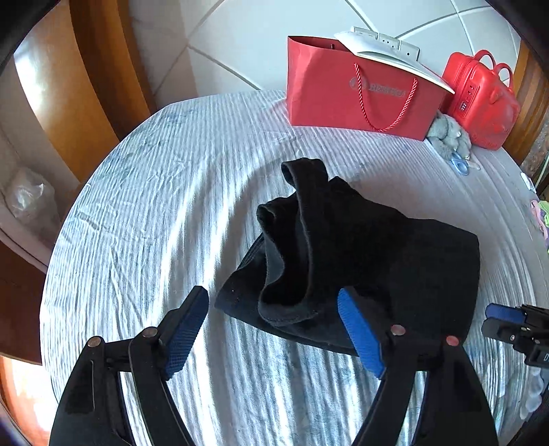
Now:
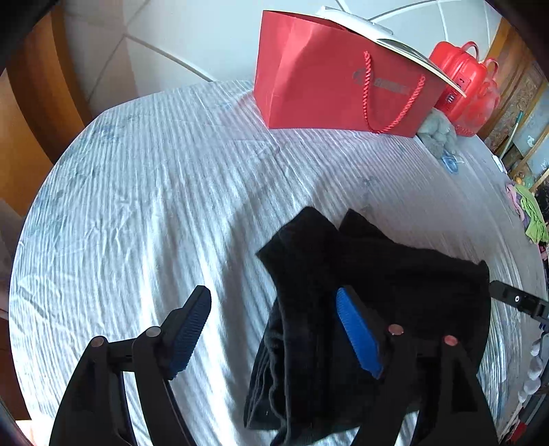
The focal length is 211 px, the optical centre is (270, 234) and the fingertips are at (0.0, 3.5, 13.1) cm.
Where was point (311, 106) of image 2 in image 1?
[322, 108]
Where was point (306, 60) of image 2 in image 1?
[311, 74]
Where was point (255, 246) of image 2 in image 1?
[262, 192]
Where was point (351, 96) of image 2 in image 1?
[351, 100]
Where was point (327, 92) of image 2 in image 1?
[334, 97]
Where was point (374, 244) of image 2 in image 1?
[347, 197]
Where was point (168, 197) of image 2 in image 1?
[212, 160]
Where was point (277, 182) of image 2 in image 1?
[288, 158]
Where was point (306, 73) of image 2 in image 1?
[313, 83]
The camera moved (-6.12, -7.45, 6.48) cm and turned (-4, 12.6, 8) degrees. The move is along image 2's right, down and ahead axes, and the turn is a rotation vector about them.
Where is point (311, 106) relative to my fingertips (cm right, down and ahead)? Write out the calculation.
Match in image 1: (322, 108)
Lens distortion: large, but it mostly cancels out here
Without the rotation = (322, 108) rotated by (4, -12.6, -8) degrees = (257, 87)
Parallax in x = 257 - 311 = -54 px
Pixels from centre = 257 - 270 = -13 px
Depth = (focal length * move right - pixels from centre * move ahead) / parallax = (211 * (-6.12) - (-13) * 6.48) / (-54) = (-1291.32 - (-84.24)) / (-54) = -1207.08 / (-54) = 22.4 cm
Right of the camera ~ 5.0 cm
Down from the camera ~ -15.8 cm
Offset = (right, down, depth) - fingertips = (5.0, -15.8, 22.4) - (0.0, 3.5, 13.1) = (5.0, -19.3, 9.3) cm
Between the fingers? no
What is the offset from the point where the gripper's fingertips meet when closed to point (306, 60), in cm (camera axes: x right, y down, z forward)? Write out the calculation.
Match in image 1: (311, 74)
Lens distortion: large, but it mostly cancels out here
Without the rotation = (311, 74) rotated by (4, -12.6, -8) degrees = (240, 50)
Parallax in x = 240 - 306 = -66 px
Pixels from centre = 240 - 270 = -30 px
Depth = (focal length * move right - pixels from centre * move ahead) / parallax = (211 * (-6.12) - (-30) * 6.48) / (-66) = (-1291.32 - (-194.4)) / (-66) = -1096.92 / (-66) = 16.6 cm
Right of the camera ~ 3.8 cm
Down from the camera ~ -18.5 cm
Offset = (right, down, depth) - fingertips = (3.8, -18.5, 16.6) - (0.0, 3.5, 13.1) = (3.8, -22.0, 3.5) cm
Between the fingers? no
